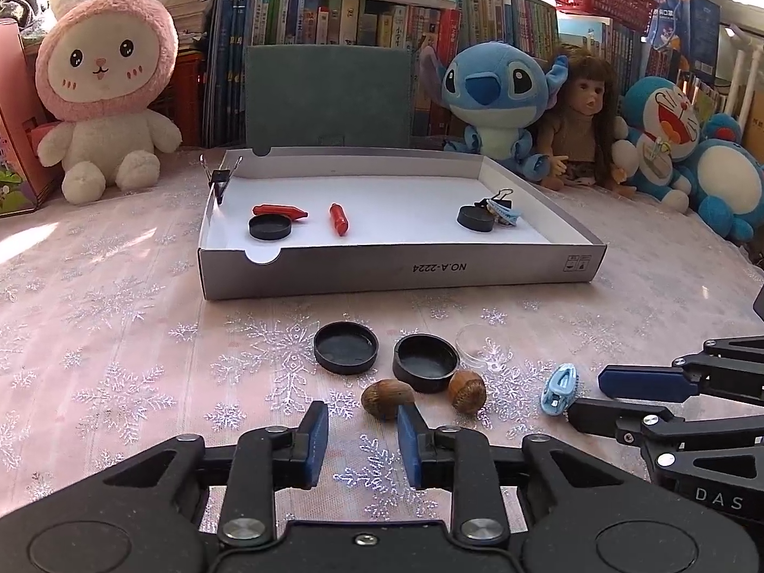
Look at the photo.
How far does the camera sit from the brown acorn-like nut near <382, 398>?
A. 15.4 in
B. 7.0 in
B

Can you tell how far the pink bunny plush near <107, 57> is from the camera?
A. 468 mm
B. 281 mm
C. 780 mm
B

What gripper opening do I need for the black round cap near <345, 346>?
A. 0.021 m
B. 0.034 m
B

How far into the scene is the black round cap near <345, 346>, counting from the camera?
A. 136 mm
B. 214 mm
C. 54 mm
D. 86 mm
B

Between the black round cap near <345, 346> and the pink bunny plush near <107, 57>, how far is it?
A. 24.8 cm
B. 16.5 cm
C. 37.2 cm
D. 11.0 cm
C

